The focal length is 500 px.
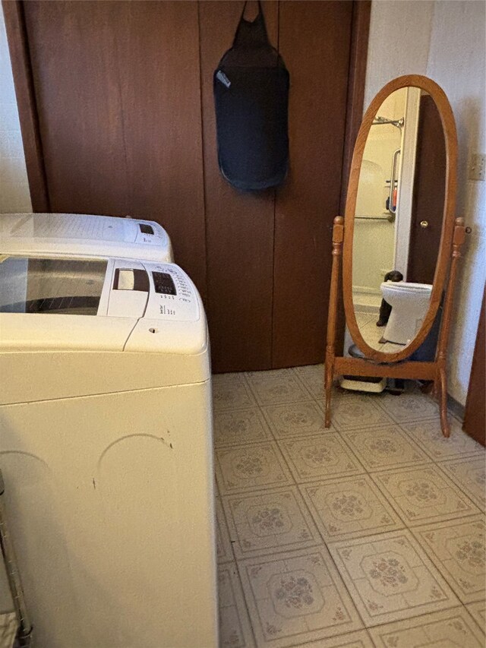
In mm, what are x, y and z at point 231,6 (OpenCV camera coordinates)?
(-47, -1268, 1989)

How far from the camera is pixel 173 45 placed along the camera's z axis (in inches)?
78.9

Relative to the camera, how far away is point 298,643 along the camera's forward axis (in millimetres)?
1206

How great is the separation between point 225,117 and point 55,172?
0.75 m

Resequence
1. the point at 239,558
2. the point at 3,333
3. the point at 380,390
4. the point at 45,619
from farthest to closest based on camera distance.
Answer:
1. the point at 380,390
2. the point at 239,558
3. the point at 45,619
4. the point at 3,333

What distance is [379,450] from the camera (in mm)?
1926

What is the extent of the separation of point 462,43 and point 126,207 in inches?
59.5

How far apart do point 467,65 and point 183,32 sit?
3.70ft

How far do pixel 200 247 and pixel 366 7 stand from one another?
1199mm

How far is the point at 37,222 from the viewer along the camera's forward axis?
1.59 metres

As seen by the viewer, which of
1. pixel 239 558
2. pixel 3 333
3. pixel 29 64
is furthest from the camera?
pixel 29 64

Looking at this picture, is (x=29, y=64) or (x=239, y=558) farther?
(x=29, y=64)

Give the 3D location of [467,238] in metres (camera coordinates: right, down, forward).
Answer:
(0.91, -0.35, 2.03)

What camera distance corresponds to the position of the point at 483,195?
191 centimetres

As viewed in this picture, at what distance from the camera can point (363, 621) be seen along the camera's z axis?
126 cm

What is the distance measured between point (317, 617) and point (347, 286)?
1.16 meters

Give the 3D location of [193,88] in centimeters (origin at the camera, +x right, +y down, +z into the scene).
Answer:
(-21, -98, 206)

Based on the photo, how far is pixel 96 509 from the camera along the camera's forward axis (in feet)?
2.95

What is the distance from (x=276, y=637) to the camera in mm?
1223

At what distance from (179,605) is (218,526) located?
56cm

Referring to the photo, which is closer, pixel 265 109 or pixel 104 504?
pixel 104 504

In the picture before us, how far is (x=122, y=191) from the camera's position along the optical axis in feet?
7.07

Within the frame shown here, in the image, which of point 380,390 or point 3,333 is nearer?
point 3,333
